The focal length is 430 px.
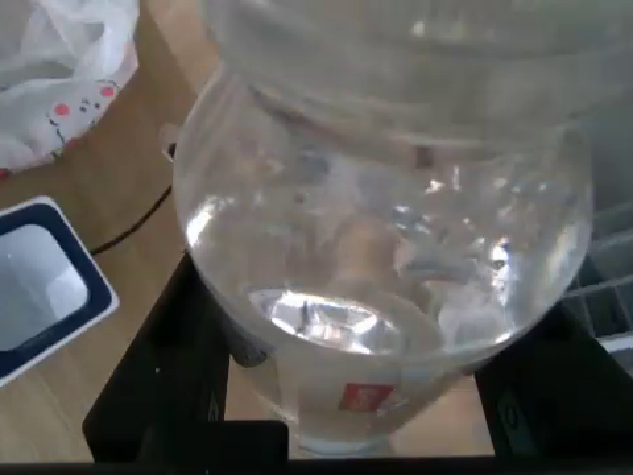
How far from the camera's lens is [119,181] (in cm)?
41.9

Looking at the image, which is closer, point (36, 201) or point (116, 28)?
point (36, 201)

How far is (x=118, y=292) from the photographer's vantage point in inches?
14.87

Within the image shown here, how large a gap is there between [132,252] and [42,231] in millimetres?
125

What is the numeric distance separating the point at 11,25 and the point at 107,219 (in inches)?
7.46

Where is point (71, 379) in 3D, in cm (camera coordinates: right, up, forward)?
(-18.7, -10.9, 32.3)

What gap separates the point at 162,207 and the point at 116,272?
94 millimetres

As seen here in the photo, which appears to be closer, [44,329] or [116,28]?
[44,329]

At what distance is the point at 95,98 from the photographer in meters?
0.358

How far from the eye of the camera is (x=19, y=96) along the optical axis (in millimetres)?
332

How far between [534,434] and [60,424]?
33.8 cm

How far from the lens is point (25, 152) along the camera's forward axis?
0.309 m

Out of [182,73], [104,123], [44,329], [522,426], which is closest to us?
[522,426]

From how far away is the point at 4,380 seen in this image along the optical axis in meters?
0.238

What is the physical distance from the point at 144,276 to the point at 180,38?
0.983 feet

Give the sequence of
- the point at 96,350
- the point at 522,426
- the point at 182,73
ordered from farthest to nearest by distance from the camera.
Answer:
the point at 182,73, the point at 96,350, the point at 522,426

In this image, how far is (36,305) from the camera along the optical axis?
26.3cm

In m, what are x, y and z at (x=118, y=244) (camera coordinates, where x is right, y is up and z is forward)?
(-0.183, -0.007, 0.392)

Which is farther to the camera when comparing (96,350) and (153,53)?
(153,53)

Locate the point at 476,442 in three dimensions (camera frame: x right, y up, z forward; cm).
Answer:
(22.1, -28.3, 60.0)

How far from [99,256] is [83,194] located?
60 mm

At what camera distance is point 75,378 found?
326 millimetres

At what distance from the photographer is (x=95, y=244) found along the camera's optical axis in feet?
1.228
